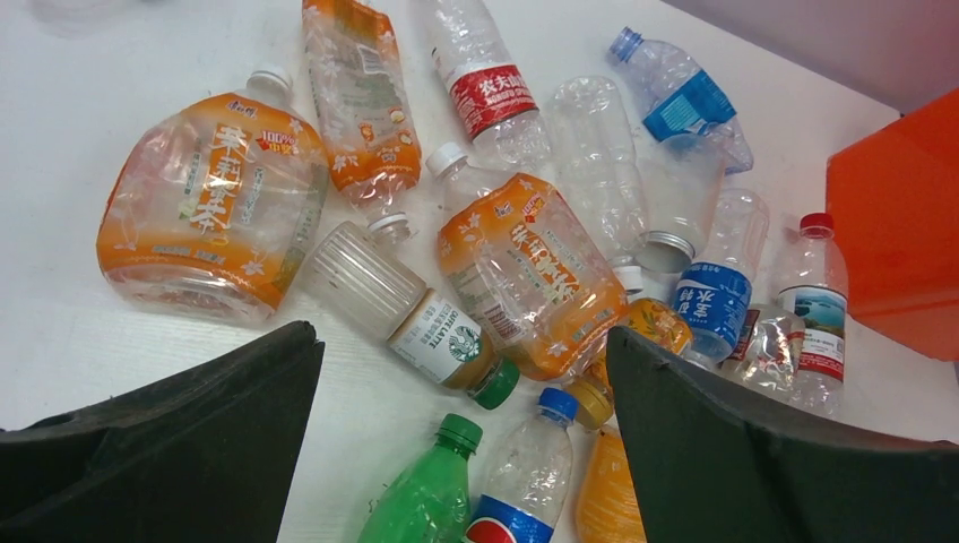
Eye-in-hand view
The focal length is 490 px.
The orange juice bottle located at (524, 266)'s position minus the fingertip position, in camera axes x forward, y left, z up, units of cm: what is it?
21.3, -4.0, 2.5
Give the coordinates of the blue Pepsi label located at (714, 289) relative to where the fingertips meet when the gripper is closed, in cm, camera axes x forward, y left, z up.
29.0, -21.9, 0.7
